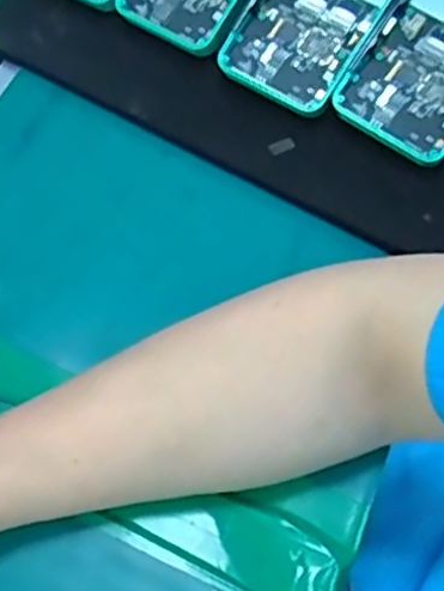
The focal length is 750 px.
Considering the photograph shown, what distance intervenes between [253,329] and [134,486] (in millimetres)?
90

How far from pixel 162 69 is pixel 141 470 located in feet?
0.886

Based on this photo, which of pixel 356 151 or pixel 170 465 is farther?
pixel 356 151

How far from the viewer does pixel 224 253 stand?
454mm

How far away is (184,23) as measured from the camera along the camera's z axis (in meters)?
0.480

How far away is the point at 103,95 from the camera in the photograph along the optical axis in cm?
48.3

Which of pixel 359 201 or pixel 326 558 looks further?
pixel 359 201

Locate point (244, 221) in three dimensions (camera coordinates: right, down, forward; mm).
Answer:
(13, -44, 454)

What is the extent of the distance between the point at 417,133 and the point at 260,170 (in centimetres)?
9.2

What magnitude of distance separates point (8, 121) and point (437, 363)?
1.031 feet

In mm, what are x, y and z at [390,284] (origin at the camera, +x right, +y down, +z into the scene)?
(76, -5, 348)

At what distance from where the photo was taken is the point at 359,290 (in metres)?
0.347

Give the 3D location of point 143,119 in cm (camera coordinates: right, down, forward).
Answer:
(-5.0, -11.2, 47.2)

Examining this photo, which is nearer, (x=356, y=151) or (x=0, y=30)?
(x=356, y=151)

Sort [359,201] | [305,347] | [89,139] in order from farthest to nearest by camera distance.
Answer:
[89,139]
[359,201]
[305,347]

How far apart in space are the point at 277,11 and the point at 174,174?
0.394ft

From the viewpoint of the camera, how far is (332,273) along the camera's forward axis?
361mm

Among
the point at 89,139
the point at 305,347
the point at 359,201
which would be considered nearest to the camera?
the point at 305,347

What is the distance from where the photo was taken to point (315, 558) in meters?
0.362

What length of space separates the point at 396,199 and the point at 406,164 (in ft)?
0.088

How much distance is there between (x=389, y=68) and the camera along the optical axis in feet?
1.495

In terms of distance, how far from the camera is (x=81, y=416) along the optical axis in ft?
1.121

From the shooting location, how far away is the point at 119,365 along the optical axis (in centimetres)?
34.3
